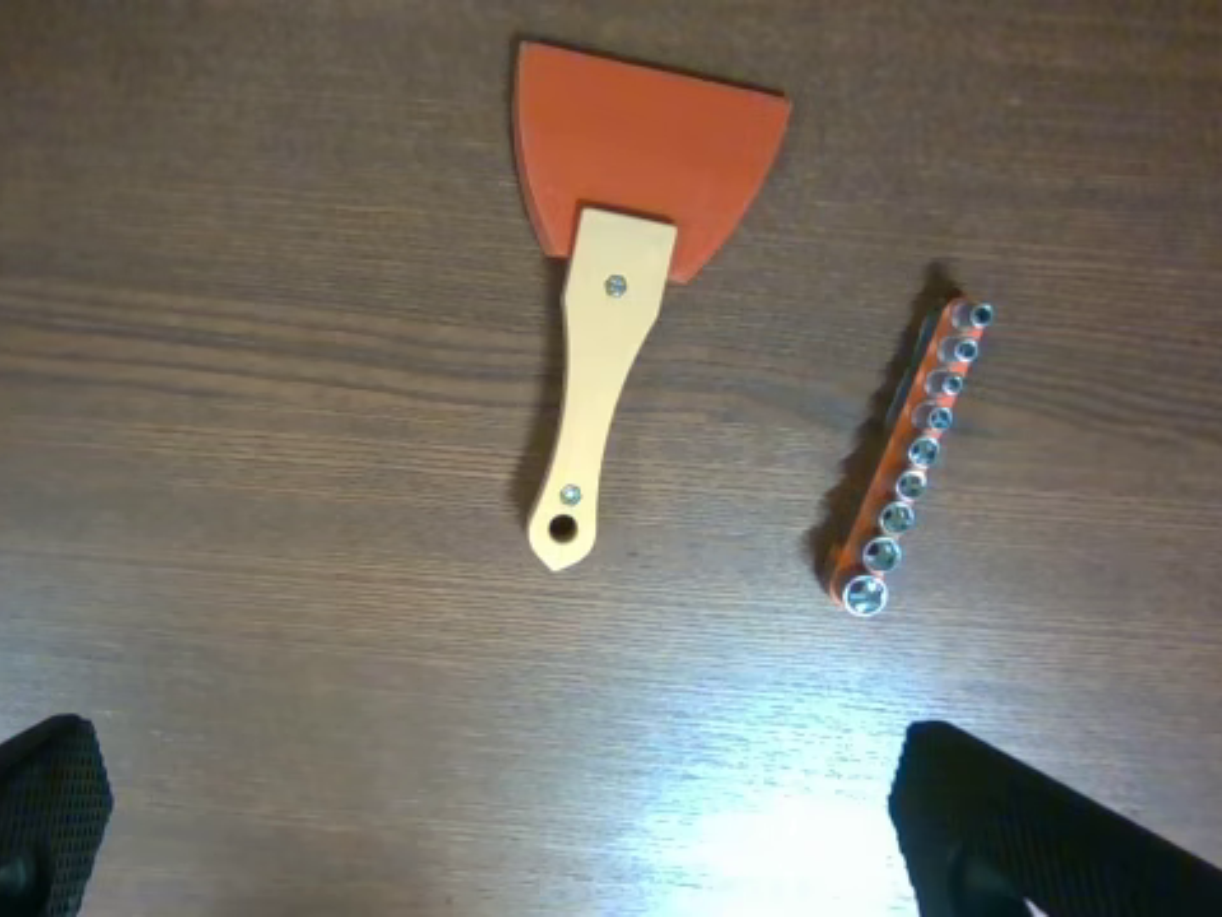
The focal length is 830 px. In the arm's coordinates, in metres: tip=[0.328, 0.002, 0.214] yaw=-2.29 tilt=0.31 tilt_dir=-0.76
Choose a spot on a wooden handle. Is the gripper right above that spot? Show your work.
Wooden handle: at (619, 245)
Going straight down, the gripper lands at: (487, 475)
Gap right in the picture ≈ 0.045 m
Gap up in the picture ≈ 0.083 m
Picture right, in the arm's axes = (cos(yaw), sin(yaw)) = (cos(-2.29), sin(-2.29)) = (-0.659, -0.752)
Picture up, in the arm's axes = (-sin(yaw), cos(yaw)) = (0.752, -0.659)
Move = gap right * picture right + gap up * picture up = 0.045 * (-0.659, -0.752) + 0.083 * (0.752, -0.659) = (0.033, -0.089) m
Goal = tip + move = (0.328, 0.002) + (0.033, -0.089) = (0.361, -0.087) m
Distance to move = sqrt(0.033^2 + (-0.089)^2) = 0.095 m
Lined up (within 0.02 m)? 0.095 >= 0.02, so no
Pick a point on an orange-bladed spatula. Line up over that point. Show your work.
Orange-bladed spatula: at (647, 141)
Going straight down, the gripper lands at: (487, 475)
Gap right in the picture ≈ 0.056 m
Gap up in the picture ≈ 0.121 m
Picture right, in the arm's axes = (cos(yaw), sin(yaw)) = (cos(-2.29), sin(-2.29)) = (-0.659, -0.752)
Picture up, in the arm's axes = (-sin(yaw), cos(yaw)) = (0.752, -0.659)
Move = gap right * picture right + gap up * picture up = 0.056 * (-0.659, -0.752) + 0.121 * (0.752, -0.659) = (0.054, -0.122) m
Goal = tip + move = (0.328, 0.002) + (0.054, -0.122) = (0.382, -0.120) m
Distance to move = sqrt(0.054^2 + (-0.122)^2) = 0.133 m
Lined up before moving (within 0.02 m)? 0.133 >= 0.02, so no
